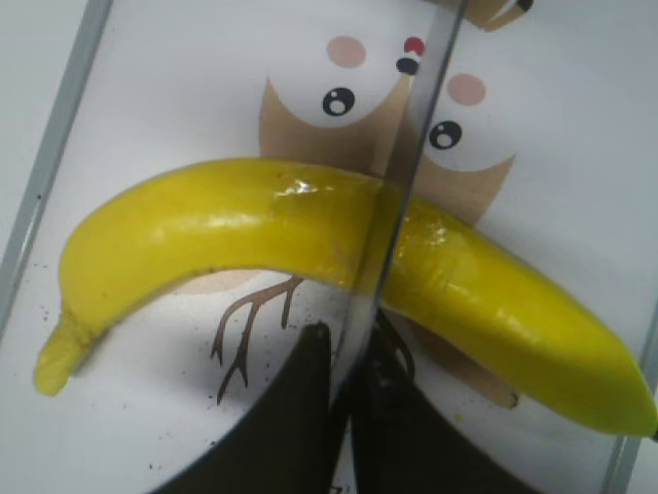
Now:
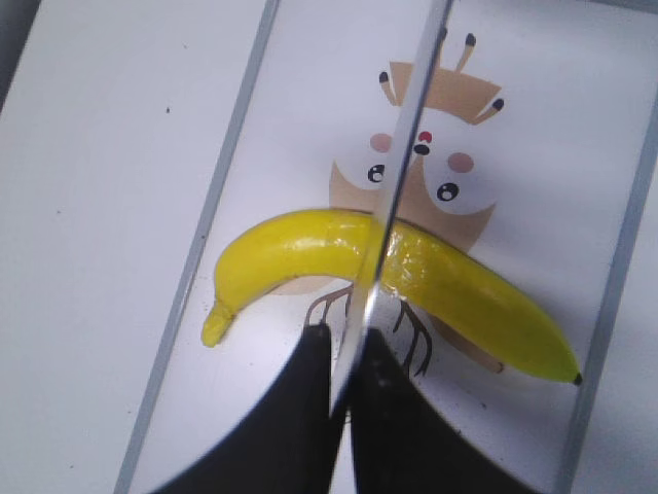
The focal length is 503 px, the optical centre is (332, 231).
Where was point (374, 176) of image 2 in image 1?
[333, 106]
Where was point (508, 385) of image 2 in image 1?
[525, 426]
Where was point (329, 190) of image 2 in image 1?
[259, 128]
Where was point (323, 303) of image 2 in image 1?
[247, 306]
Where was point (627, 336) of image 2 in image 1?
out of view
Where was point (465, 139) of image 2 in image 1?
[474, 53]
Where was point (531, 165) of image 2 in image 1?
[568, 98]
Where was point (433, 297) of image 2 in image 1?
[436, 309]
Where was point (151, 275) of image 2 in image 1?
out of view
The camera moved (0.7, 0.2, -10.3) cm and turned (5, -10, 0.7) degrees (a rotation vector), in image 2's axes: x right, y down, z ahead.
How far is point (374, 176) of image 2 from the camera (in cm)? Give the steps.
In image 1: (333, 106)
Lens distortion: small
Without the rotation = (333, 106) rotated by (-5, 10, -0.7) degrees = (420, 150)
Shift in x = 420 - 374 = 46 px
Pixels from centre = 420 - 332 = 88 px
Depth = (focal length * move right - pixels from centre * move ahead) / shift = (503 * 0.7 - 88 * (-10.3)) / 46 = (352.1 - (-906.4)) / 46 = 1258.5 / 46 = 27.4 cm
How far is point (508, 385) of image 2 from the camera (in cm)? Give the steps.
In image 1: (525, 426)
Lens distortion: small
Without the rotation = (525, 426) rotated by (-5, 10, -0.7) degrees = (648, 496)
Shift in x = 648 - 508 = 140 px
Pixels from centre = 648 - 332 = 316 px
Depth = (focal length * move right - pixels from centre * move ahead) / shift = (503 * 0.7 - 316 * (-10.3)) / 140 = (352.1 - (-3254.8)) / 140 = 3606.9 / 140 = 25.8 cm
